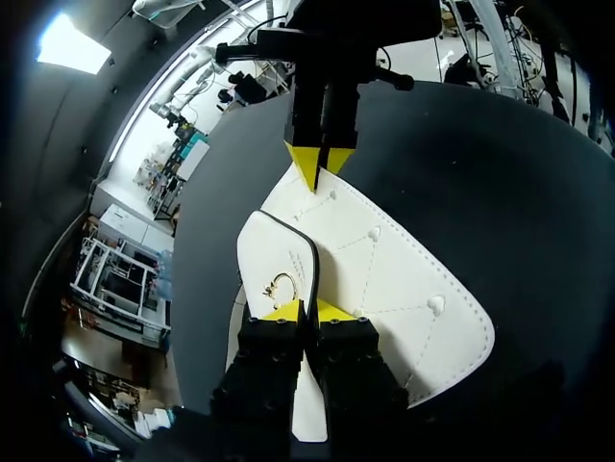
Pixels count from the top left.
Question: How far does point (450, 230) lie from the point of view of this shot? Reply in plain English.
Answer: Around 121 mm.

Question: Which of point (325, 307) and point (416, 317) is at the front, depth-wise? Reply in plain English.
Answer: Point (416, 317).

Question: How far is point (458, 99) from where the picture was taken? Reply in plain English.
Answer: It's roughly 149 mm from the lens.

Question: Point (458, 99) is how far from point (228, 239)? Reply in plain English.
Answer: They're about 406 mm apart.

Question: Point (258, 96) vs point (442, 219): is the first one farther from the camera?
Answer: Yes.

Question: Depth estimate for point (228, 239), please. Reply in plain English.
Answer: 342 mm or so.

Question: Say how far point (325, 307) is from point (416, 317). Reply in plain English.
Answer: Straight line: 48 mm.

